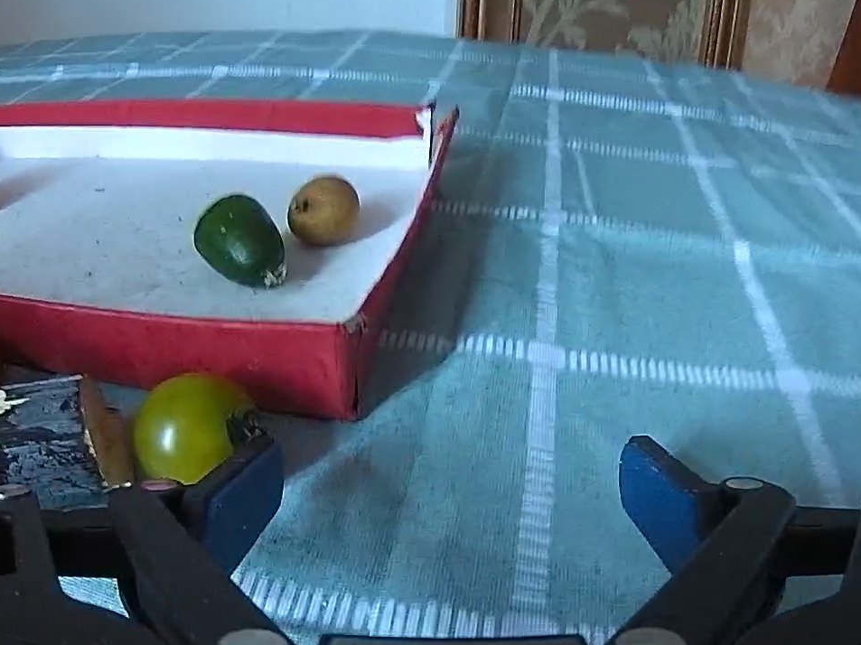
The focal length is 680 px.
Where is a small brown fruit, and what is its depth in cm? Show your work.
Pixel: (323, 210)
Opposite edges: (288, 210), (360, 210)
Size in pixels = 360 − 288 = 72 px
Actual size ≈ 2.9 cm
Depth = focal length × actual size ÷ size in pixels = 680 × 2.9 ÷ 72 = 27.4 cm
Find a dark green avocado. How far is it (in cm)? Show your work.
Pixel: (238, 238)
Opposite edges: (217, 272), (271, 218)
Size in pixels = √((271 − 217)² + (272 − 218)²) = 76 px
Actual size ≈ 2.9 cm
Depth = focal length × actual size ÷ size in pixels = 680 × 2.9 ÷ 76 = 25.9 cm
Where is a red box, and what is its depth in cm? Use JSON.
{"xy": [116, 341], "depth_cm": 18.4}
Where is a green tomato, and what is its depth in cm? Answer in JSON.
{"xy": [188, 426], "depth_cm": 15.4}
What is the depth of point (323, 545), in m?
0.157
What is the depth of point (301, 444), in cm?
18.6
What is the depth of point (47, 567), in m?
0.064
